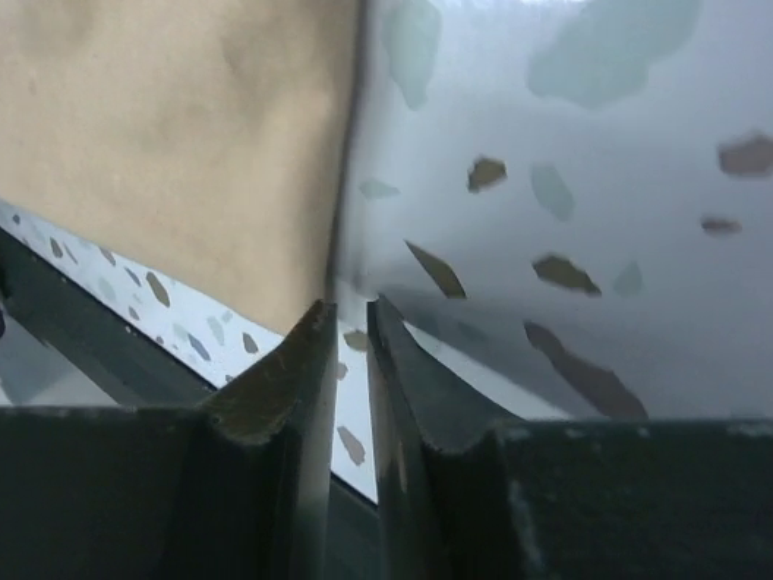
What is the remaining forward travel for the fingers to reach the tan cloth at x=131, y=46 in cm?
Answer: Close to 4.8 cm.
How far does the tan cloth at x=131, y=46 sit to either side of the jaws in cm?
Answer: Approximately 5.6 cm to the left.
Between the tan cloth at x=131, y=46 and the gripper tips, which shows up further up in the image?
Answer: In the image, the tan cloth at x=131, y=46 appears further up.
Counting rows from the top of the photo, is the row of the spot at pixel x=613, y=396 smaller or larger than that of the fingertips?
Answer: The row number is larger for the spot at pixel x=613, y=396.
